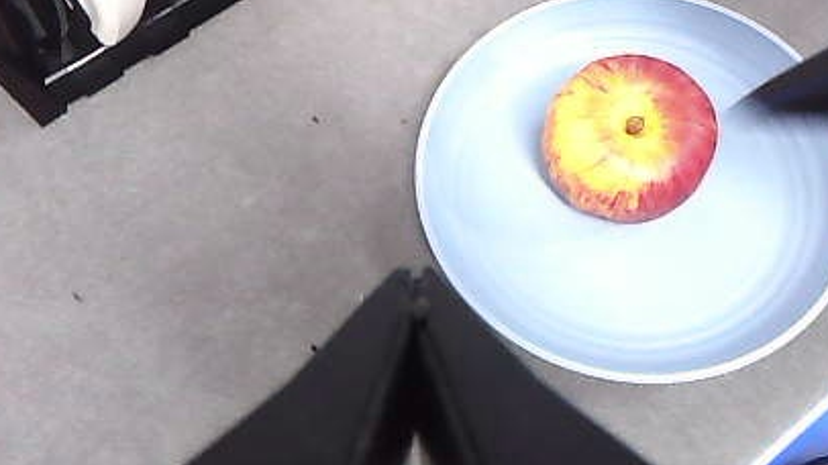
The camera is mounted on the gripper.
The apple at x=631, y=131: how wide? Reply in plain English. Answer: Maybe 7.7cm.
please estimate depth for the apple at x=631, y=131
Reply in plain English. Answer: 41.0cm or so.
